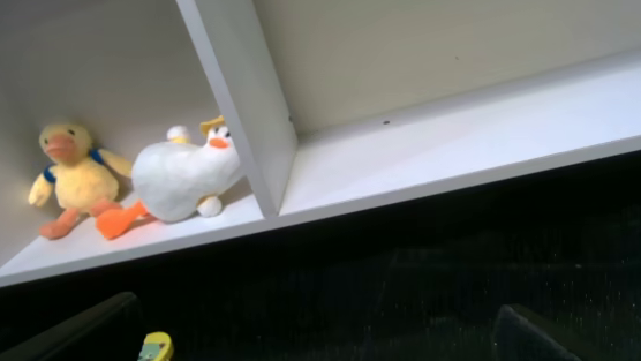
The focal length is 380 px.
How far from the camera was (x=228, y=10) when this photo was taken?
31.5 centimetres

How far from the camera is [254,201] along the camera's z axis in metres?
0.35

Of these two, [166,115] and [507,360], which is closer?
[507,360]

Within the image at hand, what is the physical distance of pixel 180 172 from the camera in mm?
338

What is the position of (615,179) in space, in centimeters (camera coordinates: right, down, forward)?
(28.9, -0.1, 36.6)

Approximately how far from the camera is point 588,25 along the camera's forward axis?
0.43m

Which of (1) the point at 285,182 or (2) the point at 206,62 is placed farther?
(1) the point at 285,182

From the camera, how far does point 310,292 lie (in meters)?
0.35

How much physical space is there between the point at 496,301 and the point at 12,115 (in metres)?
0.54

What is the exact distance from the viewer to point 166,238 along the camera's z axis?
34.2cm

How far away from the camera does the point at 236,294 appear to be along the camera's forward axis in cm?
38.2

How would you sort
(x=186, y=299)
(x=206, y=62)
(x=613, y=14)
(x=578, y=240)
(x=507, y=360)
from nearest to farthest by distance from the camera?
(x=507, y=360)
(x=206, y=62)
(x=578, y=240)
(x=186, y=299)
(x=613, y=14)

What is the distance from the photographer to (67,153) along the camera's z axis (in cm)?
42.4

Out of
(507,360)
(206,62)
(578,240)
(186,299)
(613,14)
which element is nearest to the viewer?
(507,360)

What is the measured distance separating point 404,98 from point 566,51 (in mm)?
196

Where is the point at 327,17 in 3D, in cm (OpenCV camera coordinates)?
(0.9, -18.5, 43.4)

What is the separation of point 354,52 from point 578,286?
32.7 centimetres

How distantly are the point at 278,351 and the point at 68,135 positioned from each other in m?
0.33

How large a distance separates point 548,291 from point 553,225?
0.267 ft

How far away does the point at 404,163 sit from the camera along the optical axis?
34.3 centimetres

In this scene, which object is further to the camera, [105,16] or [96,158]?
[96,158]

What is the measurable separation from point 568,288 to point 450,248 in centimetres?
10.0

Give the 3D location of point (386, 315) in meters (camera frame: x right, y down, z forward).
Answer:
(0.054, 0.110, 0.306)
